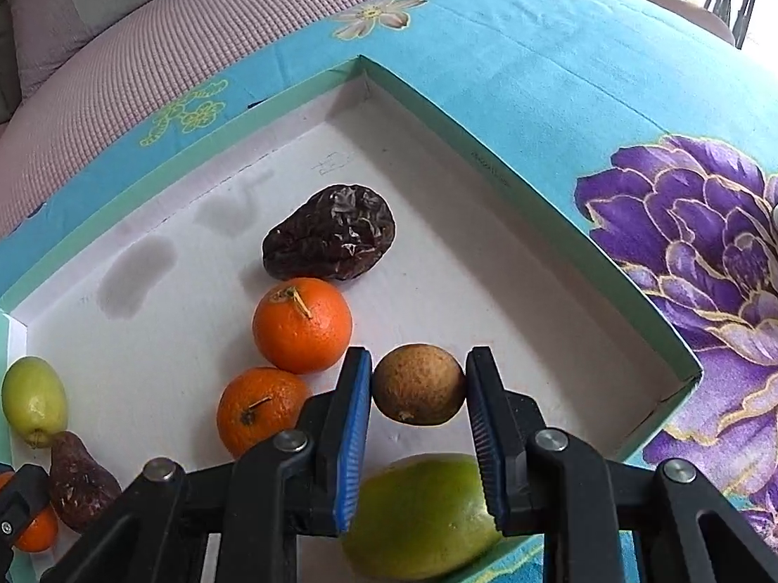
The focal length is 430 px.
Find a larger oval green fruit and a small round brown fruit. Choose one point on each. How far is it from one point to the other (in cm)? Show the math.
Larger oval green fruit: at (420, 513), depth: about 9.7 cm
Small round brown fruit: at (420, 382), depth: about 11.0 cm
Difference in the image plane: about 3.3 cm
Depth difference = 11.0 - 9.7 = 1.3 cm
Distance = sqrt(difference in the image plane^2 + depth difference^2) = sqrt(3.3^2 + 1.3^2) = 3.5 cm
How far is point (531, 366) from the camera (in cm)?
14.7
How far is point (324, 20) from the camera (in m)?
0.328
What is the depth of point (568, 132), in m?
0.204
